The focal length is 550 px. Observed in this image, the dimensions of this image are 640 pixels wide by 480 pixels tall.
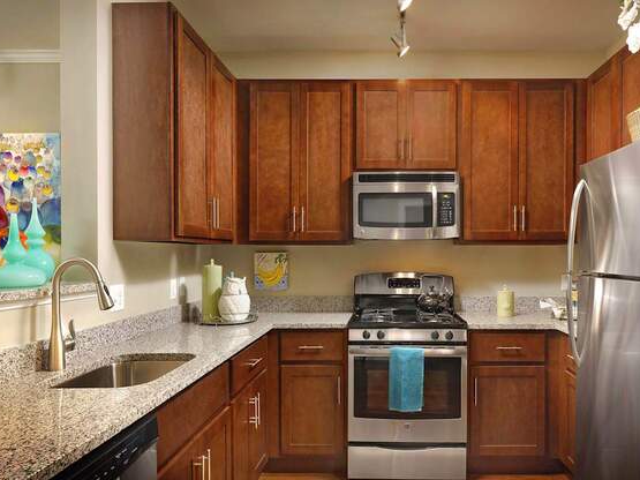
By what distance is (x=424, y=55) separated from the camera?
12.3 feet

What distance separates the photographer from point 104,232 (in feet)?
7.59

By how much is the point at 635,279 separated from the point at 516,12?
6.16ft

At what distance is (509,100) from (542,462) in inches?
85.7

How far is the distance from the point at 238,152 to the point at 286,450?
5.97 feet

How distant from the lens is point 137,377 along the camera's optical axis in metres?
2.11

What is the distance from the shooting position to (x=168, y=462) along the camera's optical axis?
1.64 meters

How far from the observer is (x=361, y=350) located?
10.4 feet

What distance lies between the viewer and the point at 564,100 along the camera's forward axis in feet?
11.2

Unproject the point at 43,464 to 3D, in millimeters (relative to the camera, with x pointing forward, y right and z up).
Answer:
(1008, -506, -410)

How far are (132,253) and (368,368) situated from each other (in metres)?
1.46

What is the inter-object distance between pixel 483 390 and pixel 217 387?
172 centimetres

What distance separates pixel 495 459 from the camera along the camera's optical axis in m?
3.24

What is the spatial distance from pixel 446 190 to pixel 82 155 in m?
2.06

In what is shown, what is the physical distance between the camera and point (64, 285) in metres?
2.03

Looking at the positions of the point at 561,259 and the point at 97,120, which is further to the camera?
the point at 561,259

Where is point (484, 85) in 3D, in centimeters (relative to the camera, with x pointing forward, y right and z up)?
(342, 102, 96)

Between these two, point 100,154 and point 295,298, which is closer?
point 100,154

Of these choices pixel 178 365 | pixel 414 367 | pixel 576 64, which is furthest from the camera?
pixel 576 64

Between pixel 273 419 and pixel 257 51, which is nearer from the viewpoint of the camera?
pixel 273 419

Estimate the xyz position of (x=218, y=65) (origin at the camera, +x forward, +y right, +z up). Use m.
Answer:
(3.04, -0.56, 0.97)

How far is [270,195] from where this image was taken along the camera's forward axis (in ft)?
11.4

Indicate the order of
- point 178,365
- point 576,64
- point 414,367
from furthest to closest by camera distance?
point 576,64 → point 414,367 → point 178,365
